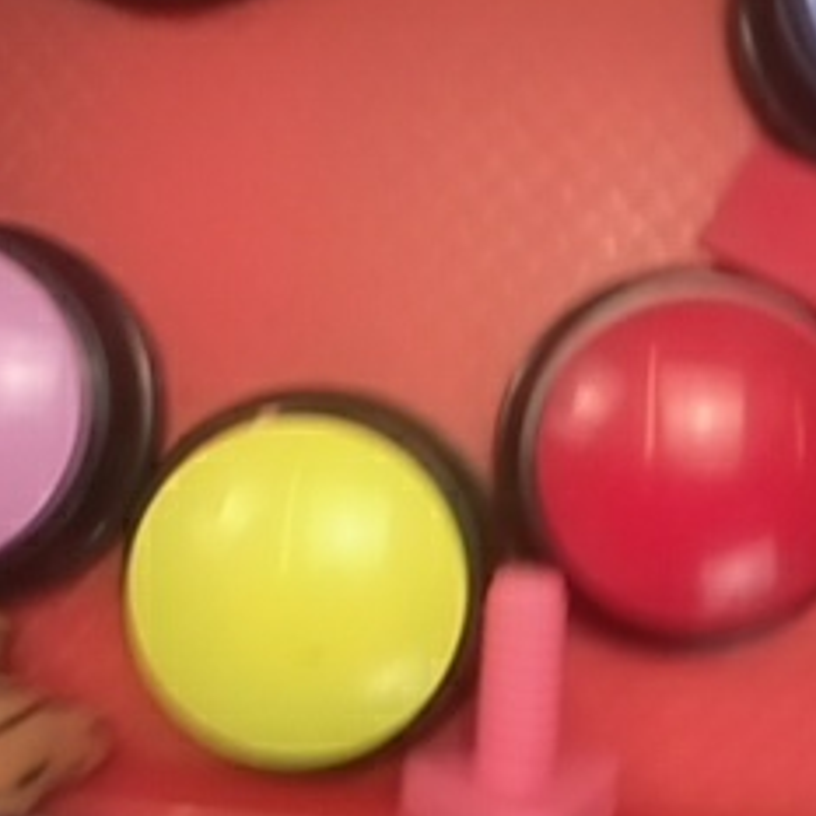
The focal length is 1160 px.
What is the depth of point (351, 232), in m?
0.269
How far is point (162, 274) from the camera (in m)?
0.265
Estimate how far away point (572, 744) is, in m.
0.270
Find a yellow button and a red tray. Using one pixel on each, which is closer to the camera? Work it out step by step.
Yellow button: at (295, 551), depth ≈ 23.9 cm
Red tray: at (358, 173), depth ≈ 27.0 cm
Depths: 23.9 < 27.0
Closer: yellow button
